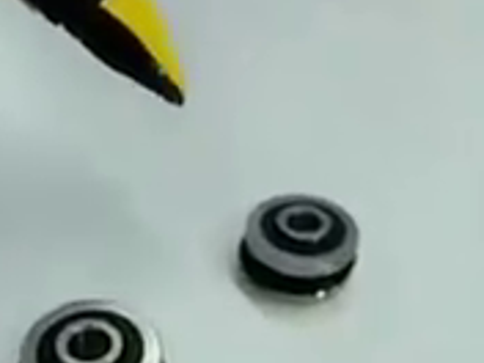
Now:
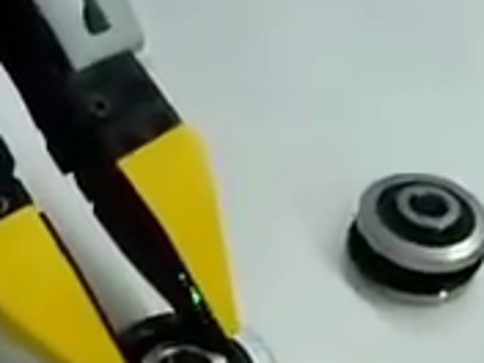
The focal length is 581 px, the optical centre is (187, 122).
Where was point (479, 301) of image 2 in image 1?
[352, 300]
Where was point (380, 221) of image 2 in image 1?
[263, 234]
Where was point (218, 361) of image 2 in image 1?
[116, 336]
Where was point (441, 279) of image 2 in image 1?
[316, 281]
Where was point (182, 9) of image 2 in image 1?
hidden
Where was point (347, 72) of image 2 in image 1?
[267, 98]
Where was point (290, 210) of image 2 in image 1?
[194, 221]
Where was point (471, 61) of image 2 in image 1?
[387, 88]
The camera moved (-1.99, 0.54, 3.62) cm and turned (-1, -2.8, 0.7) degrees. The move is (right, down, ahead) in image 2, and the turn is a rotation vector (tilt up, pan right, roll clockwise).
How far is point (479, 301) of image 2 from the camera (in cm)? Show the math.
In image 1: (352, 300)
Lens distortion: too large to triangulate
Depth ≈ 15.1 cm
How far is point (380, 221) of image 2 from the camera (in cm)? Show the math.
In image 1: (263, 234)
Lens distortion: too large to triangulate
Depth ≈ 15.8 cm
